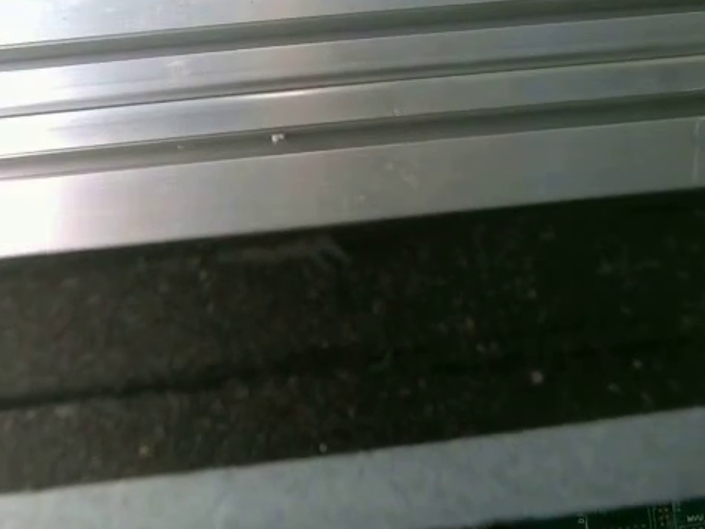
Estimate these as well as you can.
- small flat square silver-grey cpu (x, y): not in this picture
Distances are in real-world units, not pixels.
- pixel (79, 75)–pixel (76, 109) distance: 12 mm
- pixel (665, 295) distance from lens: 36 mm
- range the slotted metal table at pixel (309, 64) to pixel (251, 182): 48 mm
